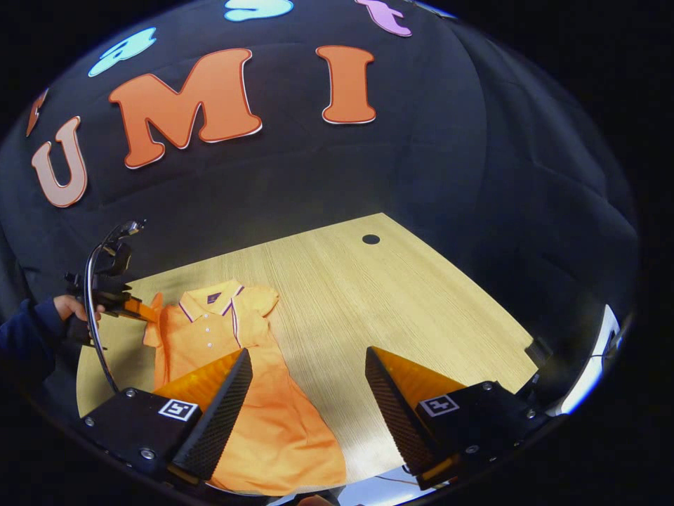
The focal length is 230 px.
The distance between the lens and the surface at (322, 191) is 25 inches.
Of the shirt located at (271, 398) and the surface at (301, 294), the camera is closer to the shirt located at (271, 398).
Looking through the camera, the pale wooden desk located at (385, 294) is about 19 inches away.
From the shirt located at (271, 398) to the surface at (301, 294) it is 10 inches.
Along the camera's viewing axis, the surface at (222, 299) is 18 inches out.
